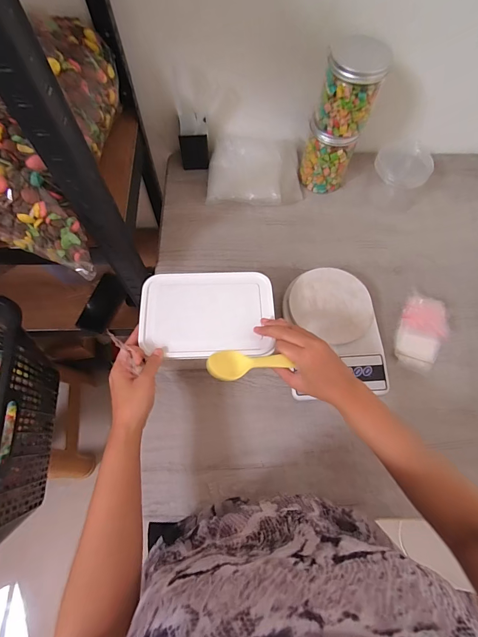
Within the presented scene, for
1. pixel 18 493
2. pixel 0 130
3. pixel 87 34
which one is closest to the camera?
pixel 0 130

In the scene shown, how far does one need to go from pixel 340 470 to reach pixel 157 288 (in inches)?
14.66

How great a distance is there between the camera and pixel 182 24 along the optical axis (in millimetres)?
549

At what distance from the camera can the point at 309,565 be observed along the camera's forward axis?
23.9cm

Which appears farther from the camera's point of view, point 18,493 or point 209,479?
point 18,493

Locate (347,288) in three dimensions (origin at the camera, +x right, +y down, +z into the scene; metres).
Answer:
(0.179, -0.049, 0.552)

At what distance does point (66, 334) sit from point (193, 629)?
3.408 feet

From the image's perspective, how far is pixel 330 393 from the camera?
15.59 inches

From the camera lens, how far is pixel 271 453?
484 mm

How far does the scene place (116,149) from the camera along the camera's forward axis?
0.586 metres

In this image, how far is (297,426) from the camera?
503 mm

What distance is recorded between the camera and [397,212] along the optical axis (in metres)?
0.670

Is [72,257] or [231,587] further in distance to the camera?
[72,257]

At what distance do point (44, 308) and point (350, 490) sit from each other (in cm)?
84.3

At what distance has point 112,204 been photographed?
459mm

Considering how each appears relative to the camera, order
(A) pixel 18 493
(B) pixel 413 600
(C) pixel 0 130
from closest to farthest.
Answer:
(B) pixel 413 600, (C) pixel 0 130, (A) pixel 18 493

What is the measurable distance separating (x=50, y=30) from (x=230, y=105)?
0.302m

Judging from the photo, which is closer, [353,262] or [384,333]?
[384,333]

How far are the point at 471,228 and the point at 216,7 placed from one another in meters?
0.594

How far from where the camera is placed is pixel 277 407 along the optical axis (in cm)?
51.2

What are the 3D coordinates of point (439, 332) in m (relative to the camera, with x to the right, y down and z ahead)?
(0.325, 0.022, 0.539)

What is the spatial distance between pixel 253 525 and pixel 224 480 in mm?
139

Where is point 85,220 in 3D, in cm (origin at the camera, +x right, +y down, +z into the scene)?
(-20.6, -13.2, 44.8)
